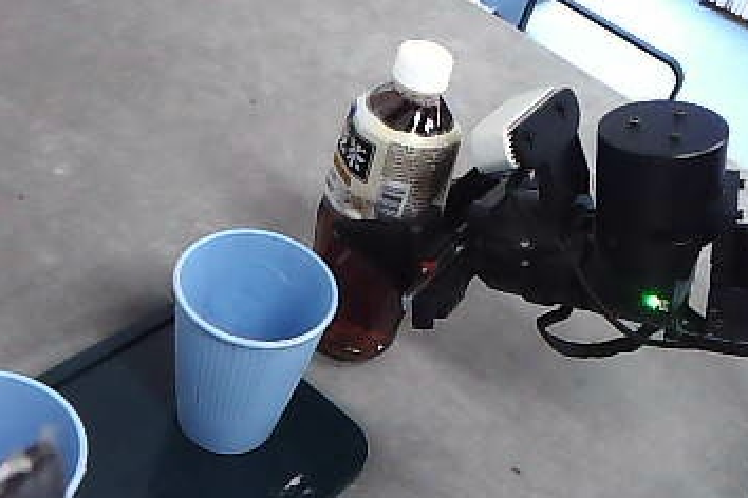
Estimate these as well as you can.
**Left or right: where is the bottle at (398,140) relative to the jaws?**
left

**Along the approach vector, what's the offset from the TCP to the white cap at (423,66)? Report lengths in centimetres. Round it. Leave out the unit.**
40

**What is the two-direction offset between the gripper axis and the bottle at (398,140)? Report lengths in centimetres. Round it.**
1 to the left; 6 down

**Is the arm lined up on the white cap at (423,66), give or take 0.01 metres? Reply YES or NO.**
NO

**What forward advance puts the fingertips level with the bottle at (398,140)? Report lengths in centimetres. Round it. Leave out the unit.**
40

